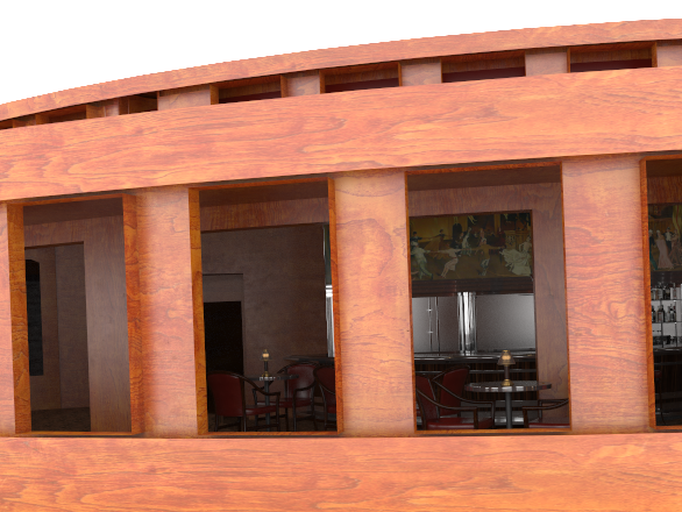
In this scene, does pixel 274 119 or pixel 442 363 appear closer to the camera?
pixel 274 119

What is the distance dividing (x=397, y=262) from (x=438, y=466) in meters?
1.16

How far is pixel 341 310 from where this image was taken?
5.89m

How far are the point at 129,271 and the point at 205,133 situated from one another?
3.13 feet

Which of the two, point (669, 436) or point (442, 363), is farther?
point (442, 363)

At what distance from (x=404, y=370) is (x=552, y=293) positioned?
8.77 ft

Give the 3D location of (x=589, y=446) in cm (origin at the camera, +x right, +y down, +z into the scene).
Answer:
(130, 100, 541)

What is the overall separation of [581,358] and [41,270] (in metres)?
11.8

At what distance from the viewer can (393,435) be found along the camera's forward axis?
5795 millimetres

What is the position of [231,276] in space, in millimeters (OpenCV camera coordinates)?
(-1889, 350, 17662)

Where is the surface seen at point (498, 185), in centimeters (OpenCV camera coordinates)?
(123, -55, 820)

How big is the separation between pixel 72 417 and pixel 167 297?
8724mm

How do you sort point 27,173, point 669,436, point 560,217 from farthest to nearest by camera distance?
point 560,217, point 27,173, point 669,436

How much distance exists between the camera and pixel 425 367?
1501 cm

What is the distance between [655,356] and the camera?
15.0 metres

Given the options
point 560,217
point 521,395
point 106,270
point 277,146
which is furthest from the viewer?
point 521,395

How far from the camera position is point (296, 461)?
569 centimetres

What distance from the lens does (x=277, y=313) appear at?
17.2m

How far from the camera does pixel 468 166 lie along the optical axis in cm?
564

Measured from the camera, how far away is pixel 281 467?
571cm

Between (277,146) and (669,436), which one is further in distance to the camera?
(277,146)

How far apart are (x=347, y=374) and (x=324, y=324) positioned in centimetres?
1156

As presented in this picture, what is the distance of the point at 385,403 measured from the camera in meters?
5.81
